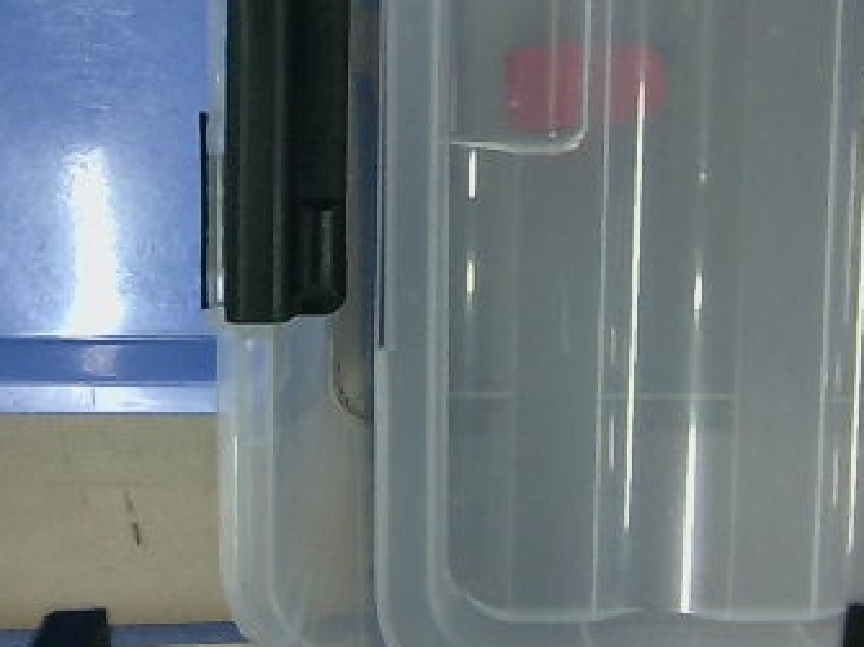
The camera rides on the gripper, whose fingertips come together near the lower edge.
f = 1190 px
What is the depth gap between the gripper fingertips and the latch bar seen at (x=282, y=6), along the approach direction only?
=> Something like 15.7 centimetres.
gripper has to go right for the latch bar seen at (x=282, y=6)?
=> No
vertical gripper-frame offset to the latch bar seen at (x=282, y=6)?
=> Looks like 8.9 centimetres up.
